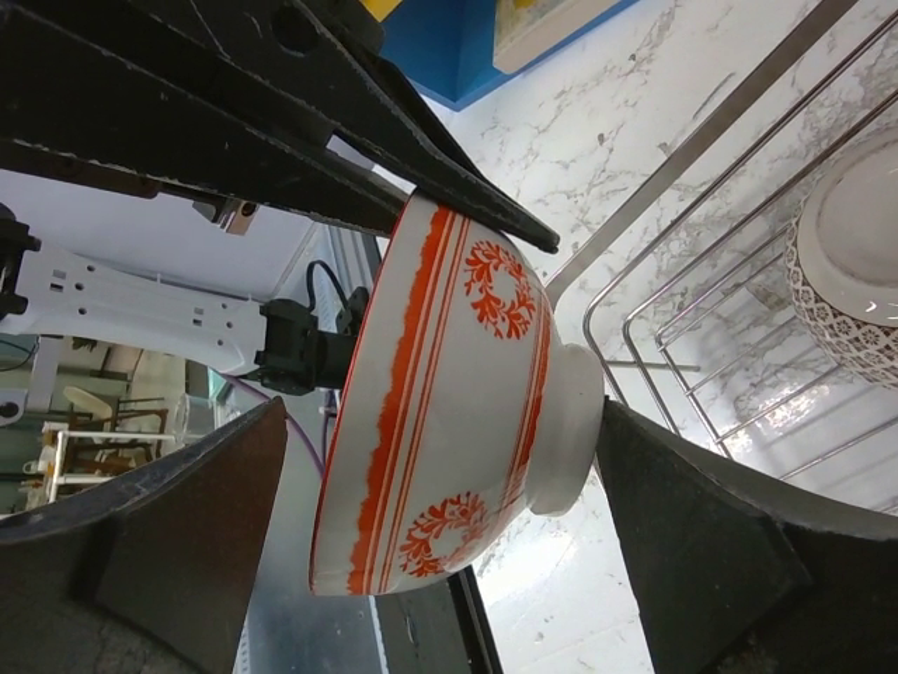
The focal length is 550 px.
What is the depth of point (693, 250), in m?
0.34
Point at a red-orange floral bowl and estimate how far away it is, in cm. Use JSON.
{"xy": [469, 417], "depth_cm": 11.0}
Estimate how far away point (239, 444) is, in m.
0.12
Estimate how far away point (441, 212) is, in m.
0.13
